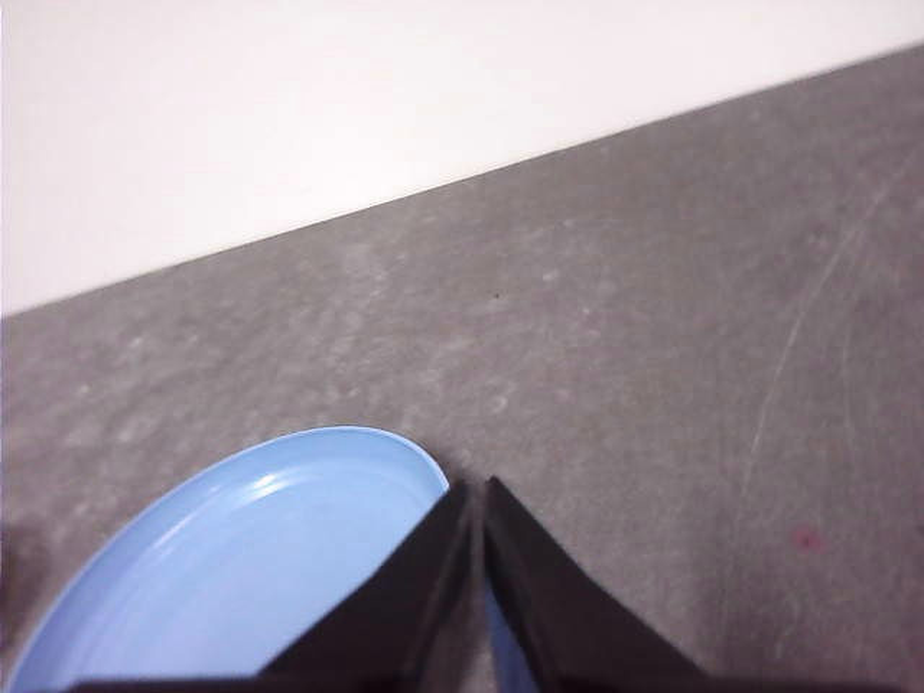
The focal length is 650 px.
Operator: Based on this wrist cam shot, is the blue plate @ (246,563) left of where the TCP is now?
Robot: Yes
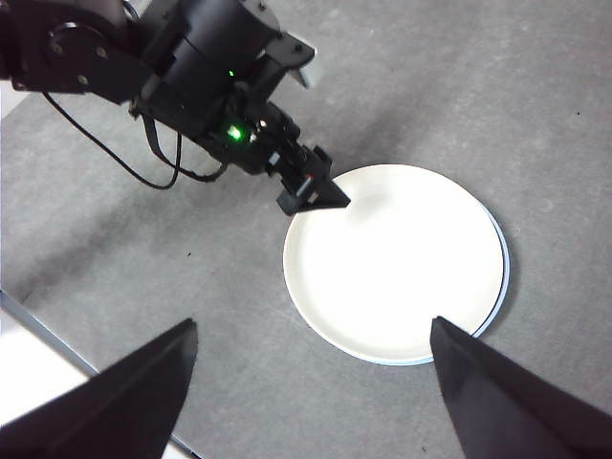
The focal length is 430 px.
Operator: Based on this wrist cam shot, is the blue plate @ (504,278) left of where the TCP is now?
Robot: No
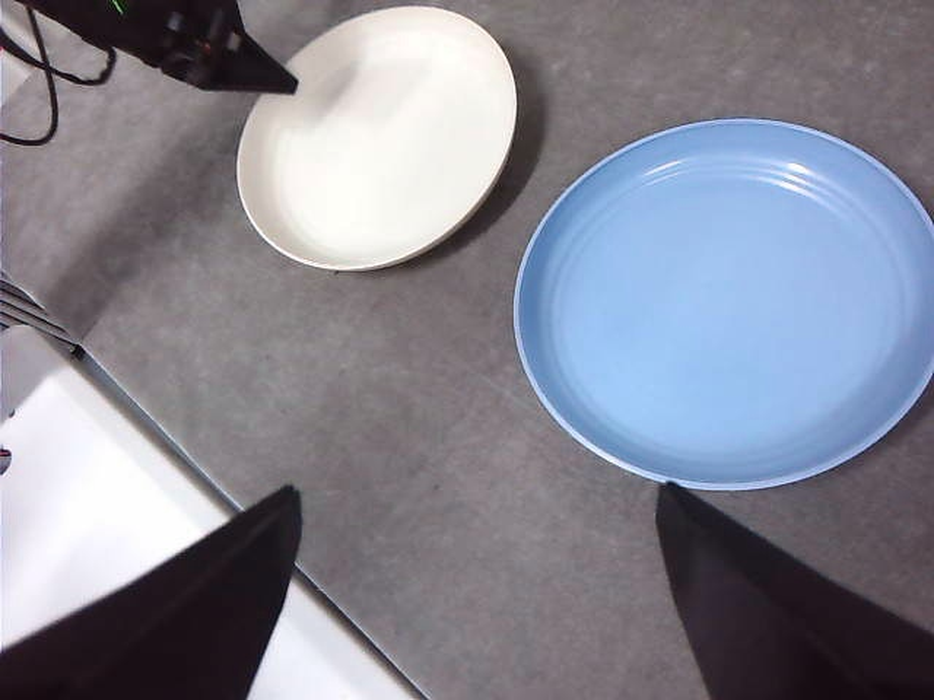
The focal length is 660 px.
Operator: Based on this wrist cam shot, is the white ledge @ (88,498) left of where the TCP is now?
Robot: Yes
